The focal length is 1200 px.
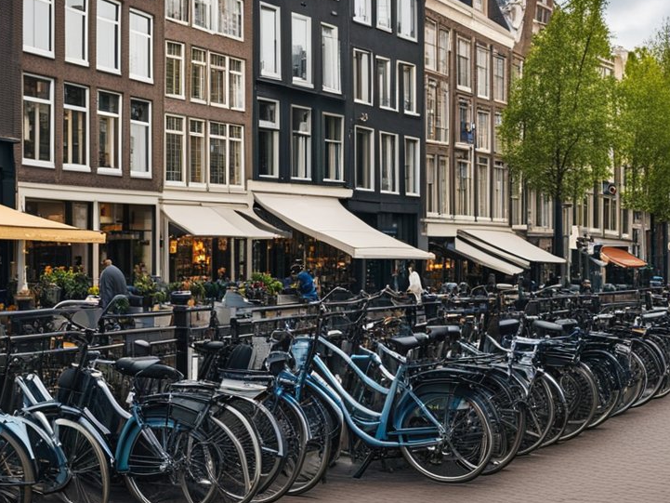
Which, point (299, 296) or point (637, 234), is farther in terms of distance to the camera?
point (637, 234)

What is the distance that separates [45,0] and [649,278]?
3616 cm

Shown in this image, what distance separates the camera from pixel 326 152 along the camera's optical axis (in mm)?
40793

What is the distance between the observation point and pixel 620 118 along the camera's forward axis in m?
43.2

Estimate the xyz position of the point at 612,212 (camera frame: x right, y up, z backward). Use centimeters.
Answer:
(1585, 221, -6890)

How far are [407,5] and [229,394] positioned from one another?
39.4 m

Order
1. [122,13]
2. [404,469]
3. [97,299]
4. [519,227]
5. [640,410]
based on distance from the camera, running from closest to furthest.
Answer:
[404,469]
[640,410]
[97,299]
[122,13]
[519,227]

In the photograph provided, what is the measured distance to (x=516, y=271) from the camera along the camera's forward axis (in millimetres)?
47213

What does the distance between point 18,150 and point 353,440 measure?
19270mm

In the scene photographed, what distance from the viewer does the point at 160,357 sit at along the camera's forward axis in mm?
9631

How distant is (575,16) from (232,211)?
14.8 meters

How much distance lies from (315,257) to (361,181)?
4773mm

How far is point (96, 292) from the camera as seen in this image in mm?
23665

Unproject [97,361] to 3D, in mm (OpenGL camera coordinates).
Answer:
(-1683, -775, -8416)

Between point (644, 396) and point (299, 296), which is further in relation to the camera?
point (299, 296)

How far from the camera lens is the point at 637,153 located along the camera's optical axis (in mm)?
52678

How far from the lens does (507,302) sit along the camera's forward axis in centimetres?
1520

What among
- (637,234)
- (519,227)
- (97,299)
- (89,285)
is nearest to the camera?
(97,299)

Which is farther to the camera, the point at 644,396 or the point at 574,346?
the point at 644,396

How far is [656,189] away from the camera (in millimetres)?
52952

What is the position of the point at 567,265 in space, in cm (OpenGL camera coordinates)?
(1033, -63, -5355)

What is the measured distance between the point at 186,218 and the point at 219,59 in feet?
18.0

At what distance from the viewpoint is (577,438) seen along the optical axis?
12.2m
